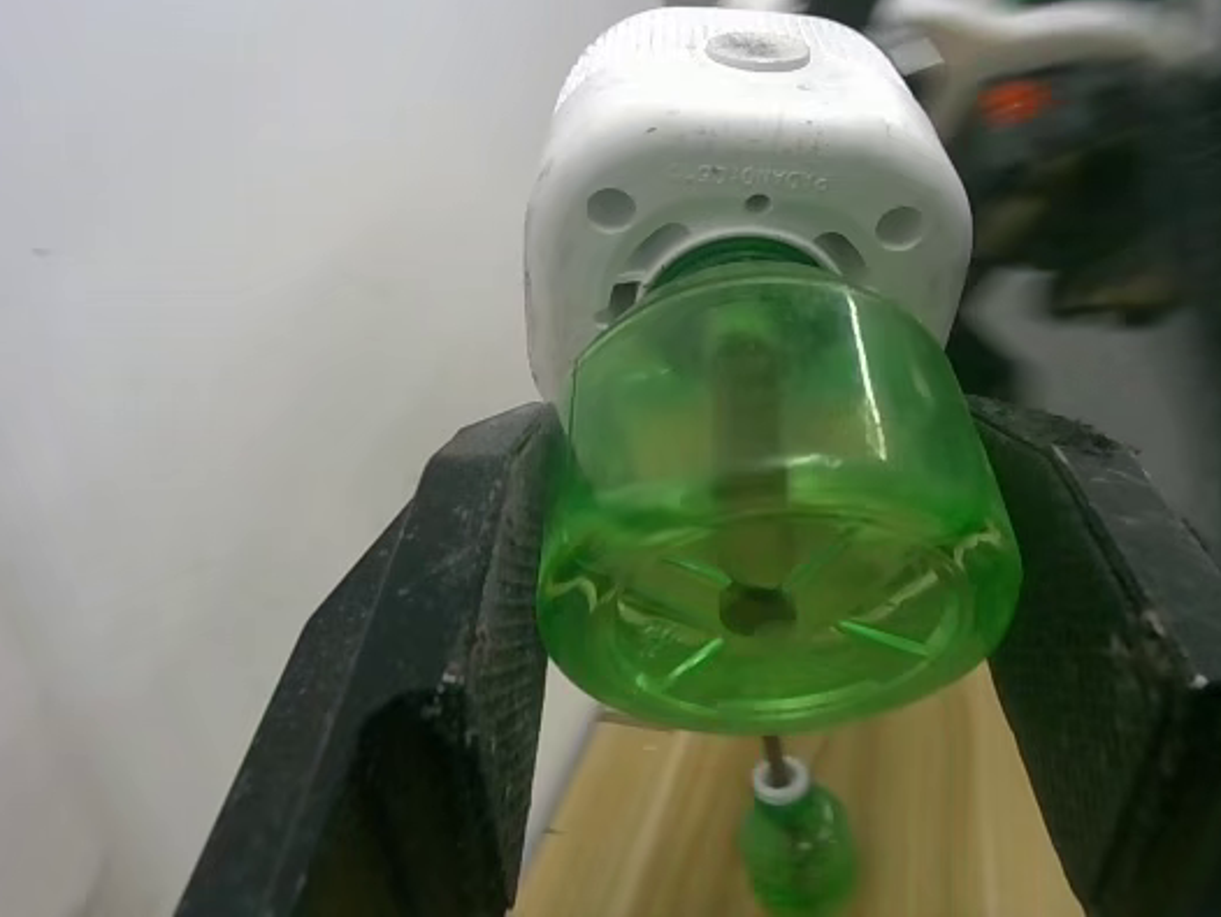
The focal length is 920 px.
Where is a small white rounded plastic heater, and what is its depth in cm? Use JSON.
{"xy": [739, 177], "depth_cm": 9.7}
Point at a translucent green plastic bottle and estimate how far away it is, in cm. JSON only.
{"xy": [771, 502], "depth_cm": 7.0}
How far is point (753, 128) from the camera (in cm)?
9.4
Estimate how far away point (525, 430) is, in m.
0.085
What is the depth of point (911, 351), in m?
0.082
